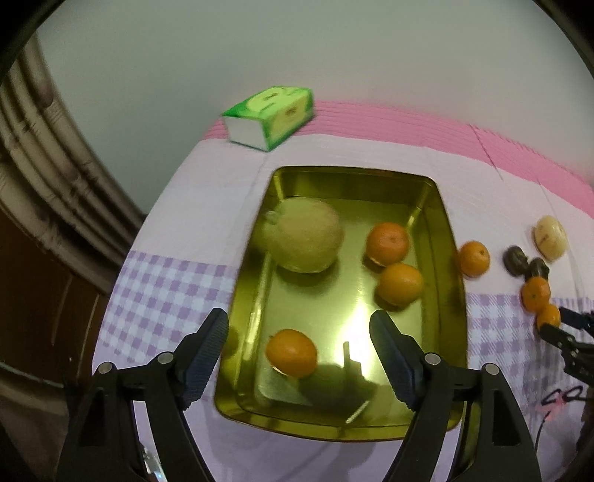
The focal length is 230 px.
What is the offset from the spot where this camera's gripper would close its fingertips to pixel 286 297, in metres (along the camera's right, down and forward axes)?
(-0.010, 0.009, 0.082)

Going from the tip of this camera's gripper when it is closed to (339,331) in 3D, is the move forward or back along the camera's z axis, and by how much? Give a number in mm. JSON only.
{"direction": "forward", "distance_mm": 60}

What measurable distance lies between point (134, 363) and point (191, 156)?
1.163 ft

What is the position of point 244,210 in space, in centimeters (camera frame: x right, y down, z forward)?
(-6.6, -5.0, 27.6)

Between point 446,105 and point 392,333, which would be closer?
point 392,333

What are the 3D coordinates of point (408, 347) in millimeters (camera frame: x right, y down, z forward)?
(44, 38, 76)

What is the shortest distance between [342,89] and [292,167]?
30.8cm

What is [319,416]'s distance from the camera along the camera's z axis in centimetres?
15.3

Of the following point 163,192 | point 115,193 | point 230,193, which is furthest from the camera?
point 115,193

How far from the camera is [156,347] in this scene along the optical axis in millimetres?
196

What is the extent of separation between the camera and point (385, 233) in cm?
19.8

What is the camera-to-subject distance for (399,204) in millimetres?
255

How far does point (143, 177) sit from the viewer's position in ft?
2.386

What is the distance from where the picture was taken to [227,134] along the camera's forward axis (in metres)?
0.387

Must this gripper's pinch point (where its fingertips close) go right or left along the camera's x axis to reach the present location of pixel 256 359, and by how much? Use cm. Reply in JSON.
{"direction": "left", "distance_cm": 3.6}

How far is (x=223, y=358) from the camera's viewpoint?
0.144m

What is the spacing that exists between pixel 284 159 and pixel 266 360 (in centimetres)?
27.2

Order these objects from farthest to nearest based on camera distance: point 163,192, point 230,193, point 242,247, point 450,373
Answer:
point 163,192, point 230,193, point 242,247, point 450,373

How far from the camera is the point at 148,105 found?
1.451ft

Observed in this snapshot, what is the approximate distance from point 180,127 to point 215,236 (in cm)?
48.5

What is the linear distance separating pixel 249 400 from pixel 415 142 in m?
0.430

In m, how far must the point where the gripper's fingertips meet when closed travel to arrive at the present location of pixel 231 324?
0.060

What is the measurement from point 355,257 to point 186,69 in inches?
21.83

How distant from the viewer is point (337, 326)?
193 mm

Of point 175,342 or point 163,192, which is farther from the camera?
point 163,192

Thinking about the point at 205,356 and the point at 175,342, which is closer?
the point at 205,356

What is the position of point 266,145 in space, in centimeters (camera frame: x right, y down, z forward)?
(-4.8, -16.3, 32.7)
